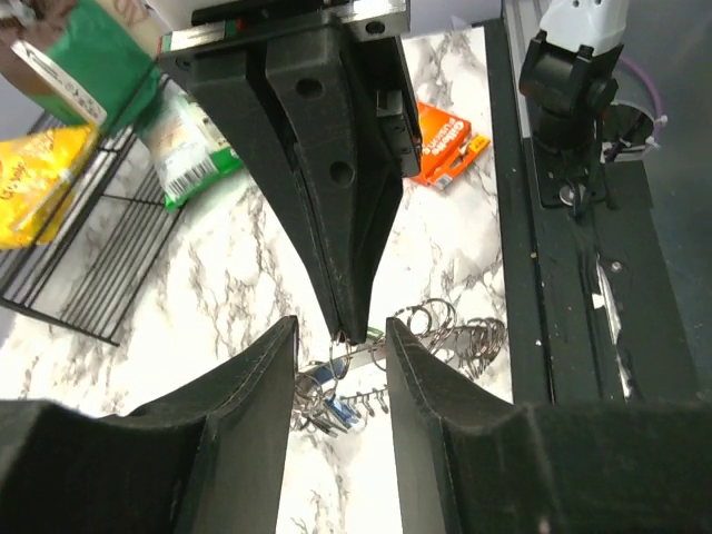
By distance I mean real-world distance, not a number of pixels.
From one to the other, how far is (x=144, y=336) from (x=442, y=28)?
66.9 cm

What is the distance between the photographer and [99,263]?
25.56 inches

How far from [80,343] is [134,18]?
43.6 cm

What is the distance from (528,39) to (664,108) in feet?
0.693

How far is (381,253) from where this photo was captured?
0.663 feet

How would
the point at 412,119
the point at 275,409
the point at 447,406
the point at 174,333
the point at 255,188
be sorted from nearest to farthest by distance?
the point at 447,406 < the point at 275,409 < the point at 412,119 < the point at 174,333 < the point at 255,188

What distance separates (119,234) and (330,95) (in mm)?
645

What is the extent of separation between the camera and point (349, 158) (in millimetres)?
147

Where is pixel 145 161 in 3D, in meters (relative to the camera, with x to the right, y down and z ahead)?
(-0.360, -0.186, 0.729)

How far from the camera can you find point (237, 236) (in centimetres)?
60.8

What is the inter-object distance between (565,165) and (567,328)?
0.655 feet

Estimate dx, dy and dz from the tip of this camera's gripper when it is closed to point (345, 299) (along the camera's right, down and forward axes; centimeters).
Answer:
(0.1, -0.7, 3.2)

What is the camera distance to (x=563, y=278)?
0.468 meters

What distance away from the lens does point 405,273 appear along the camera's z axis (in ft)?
1.696

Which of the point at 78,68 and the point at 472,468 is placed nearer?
the point at 472,468

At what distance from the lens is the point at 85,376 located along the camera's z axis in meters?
0.569

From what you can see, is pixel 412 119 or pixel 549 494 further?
pixel 412 119

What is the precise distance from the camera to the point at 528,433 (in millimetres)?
33

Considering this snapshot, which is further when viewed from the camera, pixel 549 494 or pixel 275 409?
pixel 275 409

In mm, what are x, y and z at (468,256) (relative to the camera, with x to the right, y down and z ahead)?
(127, -18, 506)

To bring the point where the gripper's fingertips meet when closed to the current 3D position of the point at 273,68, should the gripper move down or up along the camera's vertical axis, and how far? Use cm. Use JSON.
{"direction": "up", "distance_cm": 7.7}

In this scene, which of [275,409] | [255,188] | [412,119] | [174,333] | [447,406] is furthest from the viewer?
[255,188]

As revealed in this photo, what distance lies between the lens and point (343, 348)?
0.203 metres

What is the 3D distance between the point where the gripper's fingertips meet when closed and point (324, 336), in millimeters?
364

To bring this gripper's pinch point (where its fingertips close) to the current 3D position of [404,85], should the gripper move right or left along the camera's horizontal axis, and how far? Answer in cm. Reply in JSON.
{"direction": "right", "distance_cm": 2.4}

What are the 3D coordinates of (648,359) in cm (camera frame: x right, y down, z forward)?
(27.4, 8.3, 40.9)

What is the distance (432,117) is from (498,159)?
0.105 meters
